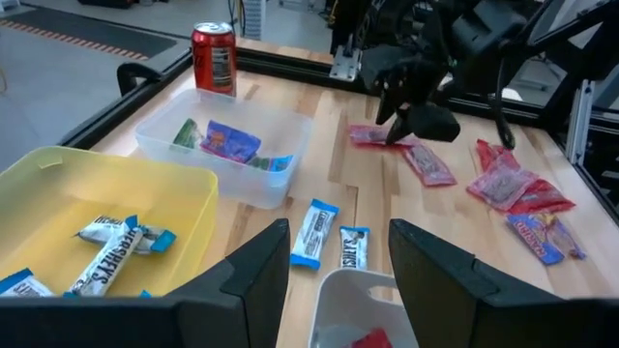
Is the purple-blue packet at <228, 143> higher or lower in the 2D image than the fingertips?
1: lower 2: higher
2
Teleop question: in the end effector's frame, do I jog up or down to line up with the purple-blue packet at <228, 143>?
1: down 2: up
1
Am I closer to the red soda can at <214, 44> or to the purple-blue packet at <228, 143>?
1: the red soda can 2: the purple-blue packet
2
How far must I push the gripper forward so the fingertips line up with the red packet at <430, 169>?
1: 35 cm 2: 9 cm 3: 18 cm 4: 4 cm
1
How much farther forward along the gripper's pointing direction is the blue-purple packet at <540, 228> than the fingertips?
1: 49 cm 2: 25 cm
2
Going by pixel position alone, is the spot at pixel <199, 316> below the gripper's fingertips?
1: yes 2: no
1
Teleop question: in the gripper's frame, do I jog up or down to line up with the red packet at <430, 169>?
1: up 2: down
2
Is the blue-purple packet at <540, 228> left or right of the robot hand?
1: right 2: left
1
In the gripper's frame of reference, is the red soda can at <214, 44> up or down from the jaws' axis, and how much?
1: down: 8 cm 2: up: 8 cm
2
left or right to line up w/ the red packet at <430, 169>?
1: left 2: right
2
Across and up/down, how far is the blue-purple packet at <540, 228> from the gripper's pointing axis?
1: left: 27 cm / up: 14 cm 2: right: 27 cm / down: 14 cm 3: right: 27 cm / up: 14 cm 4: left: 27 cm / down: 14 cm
2
